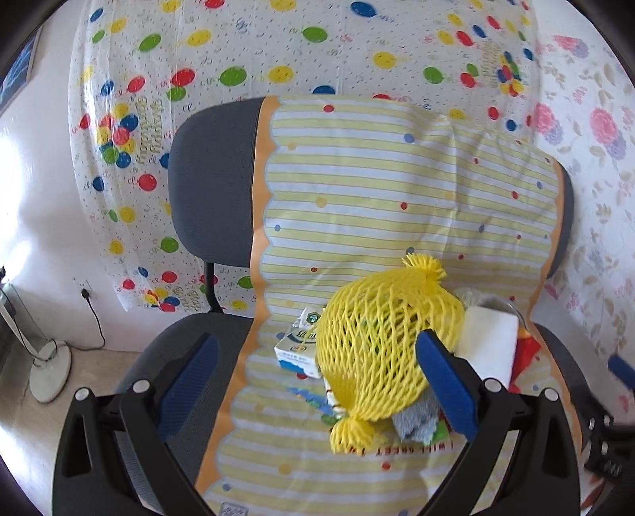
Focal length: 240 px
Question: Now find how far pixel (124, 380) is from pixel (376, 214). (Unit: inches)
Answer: 17.8

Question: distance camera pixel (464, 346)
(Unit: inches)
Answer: 8.5

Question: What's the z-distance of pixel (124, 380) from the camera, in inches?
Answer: 10.2

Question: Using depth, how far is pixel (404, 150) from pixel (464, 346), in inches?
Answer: 10.0

